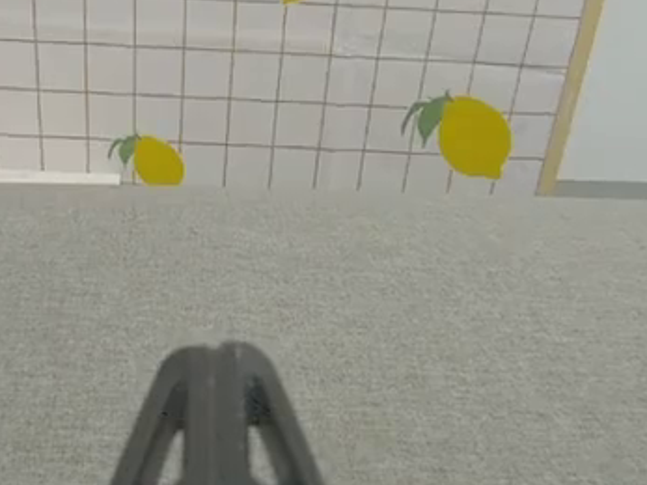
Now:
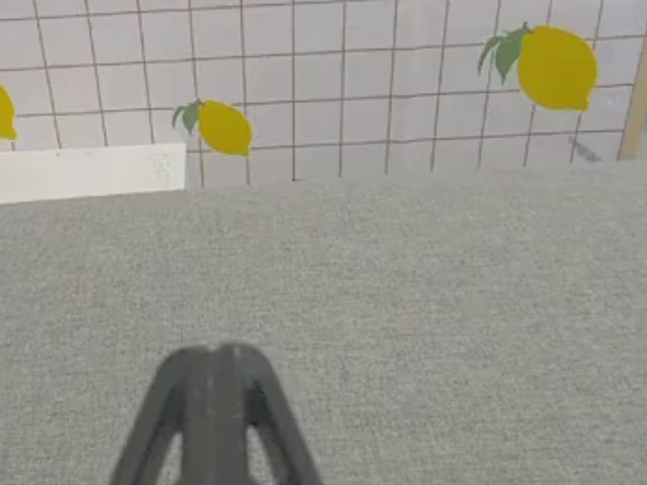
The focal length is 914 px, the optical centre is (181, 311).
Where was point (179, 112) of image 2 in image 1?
[116, 144]
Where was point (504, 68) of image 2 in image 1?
[425, 132]
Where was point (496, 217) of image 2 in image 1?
[391, 223]
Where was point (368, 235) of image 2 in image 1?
[272, 227]
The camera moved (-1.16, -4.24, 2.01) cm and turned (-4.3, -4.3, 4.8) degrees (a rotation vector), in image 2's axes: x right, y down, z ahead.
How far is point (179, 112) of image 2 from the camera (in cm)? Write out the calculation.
Same point in image 1: (116, 144)
Lens distortion: small
Without the rotation = (116, 144) rotated by (4.3, 4.3, -4.8) degrees = (167, 76)
Parallax in y = 76 - 112 = -36 px
Pixels from centre = 76 - 311 = -235 px
Depth = (focal length * move down - pixels from centre * move ahead) / parallax = (914 * (-4.24) - (-235) * 2.01) / (-36) = (-3875.36 - (-472.35)) / (-36) = -3403.01 / (-36) = 94.5 cm
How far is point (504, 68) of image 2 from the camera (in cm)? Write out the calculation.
Same point in image 1: (425, 132)
Lens distortion: small
Without the rotation = (425, 132) rotated by (4.3, 4.3, -4.8) degrees = (486, 31)
Parallax in y = 31 - 68 = -37 px
Pixels from centre = 31 - 311 = -280 px
Depth = (focal length * move down - pixels from centre * move ahead) / parallax = (914 * (-4.24) - (-280) * 2.01) / (-37) = (-3875.36 - (-562.8)) / (-37) = -3312.56 / (-37) = 89.5 cm
